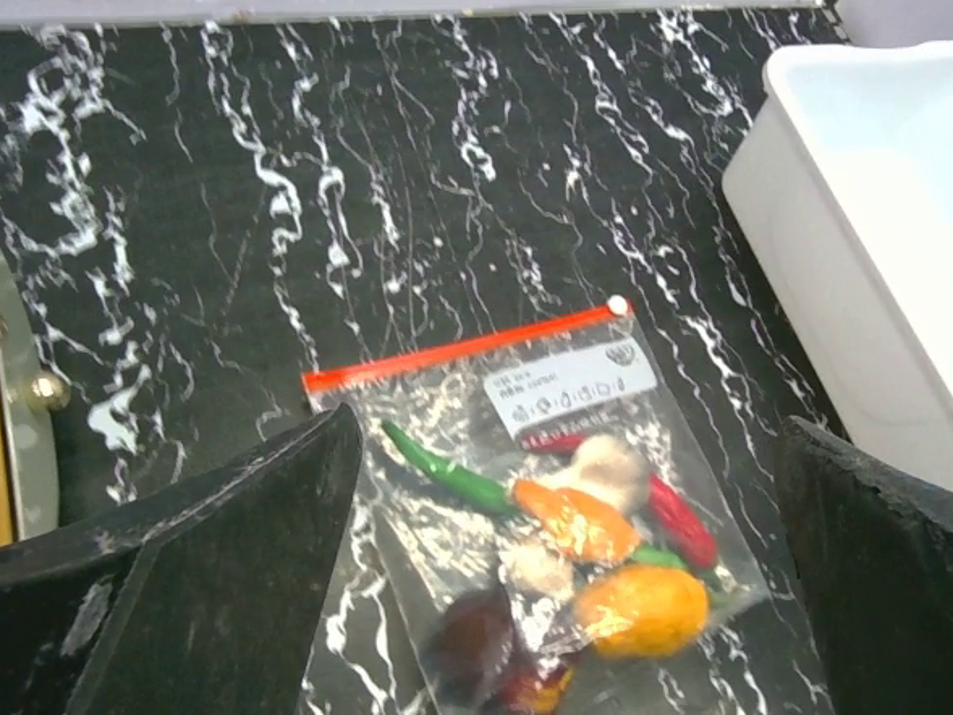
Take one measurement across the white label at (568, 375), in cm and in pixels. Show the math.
Actual size ≈ 4.6 cm
Edges: (561, 354), (579, 409)
Apparent size = √((579 - 561)² + (409 - 354)²) = 58 px
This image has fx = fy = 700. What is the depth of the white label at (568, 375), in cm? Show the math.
Distance from the camera = focal length × actual size / apparent size = 700 × 4.6 / 58 = 55.5 cm
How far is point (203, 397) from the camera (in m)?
0.459
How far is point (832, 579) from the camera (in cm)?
11.2
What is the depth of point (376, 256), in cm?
54.4
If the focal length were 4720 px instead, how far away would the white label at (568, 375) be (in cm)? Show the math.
Distance from the camera = focal length × actual size / apparent size = 4720 × 4.6 / 58 = 374.3 cm
